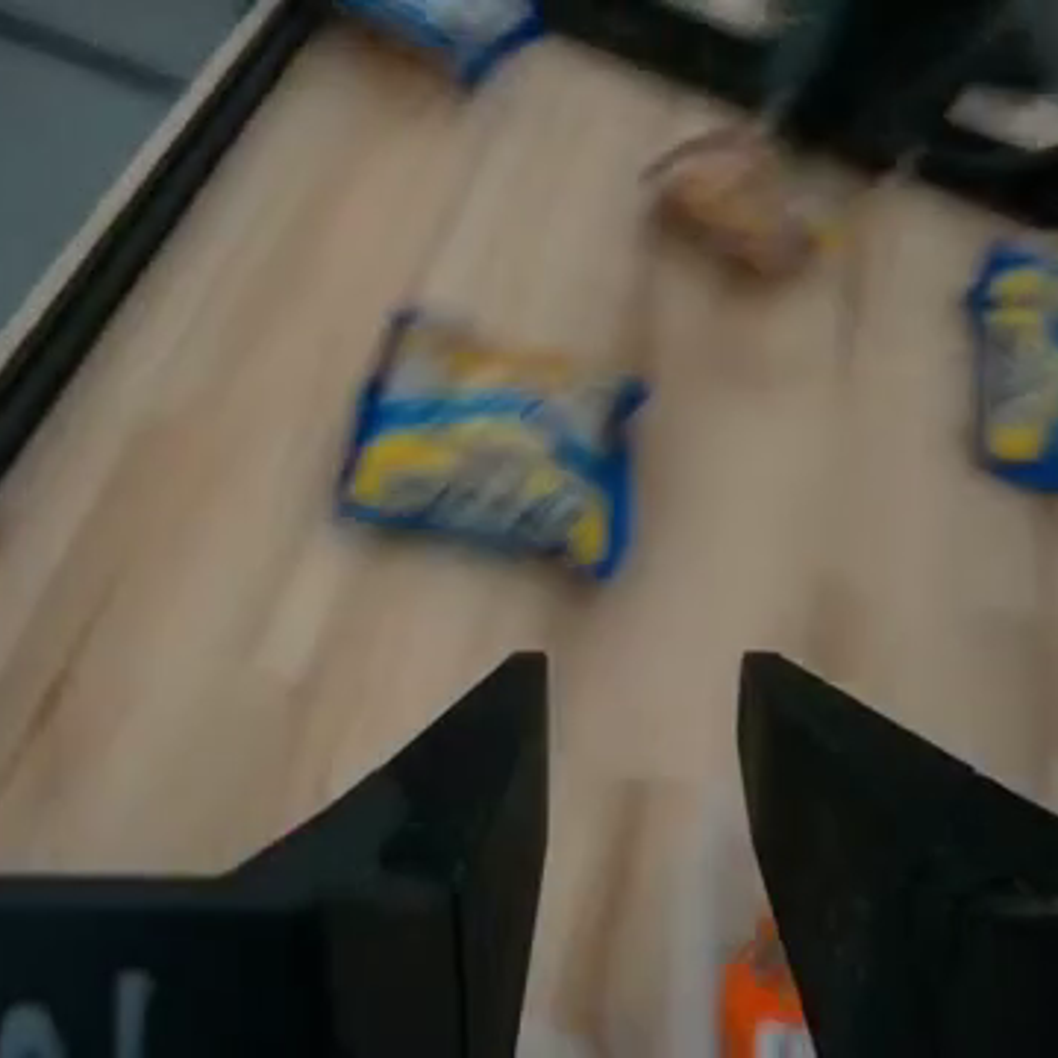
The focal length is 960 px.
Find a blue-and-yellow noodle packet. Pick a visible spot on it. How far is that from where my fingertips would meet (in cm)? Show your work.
Where the fingertips would meet: pixel (661, 704), depth ≈ 11.0 cm
Blue-and-yellow noodle packet: pixel (492, 454), depth ≈ 44.3 cm
Ahead = object depth - fingertip depth = 44.3 - 11.0 = 33.3 cm
Right of the fingertips ≈ -4.8 cm
Down from the fingertips ≈ -5.8 cm
Total distance = sqrt(ahead^2 + right^2 + down^2) = sqrt(33.3^2 + (-4.8)^2 + (-5.8)^2) = 34.1 cm
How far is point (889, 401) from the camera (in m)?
0.59
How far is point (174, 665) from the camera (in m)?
0.39
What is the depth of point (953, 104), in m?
0.76
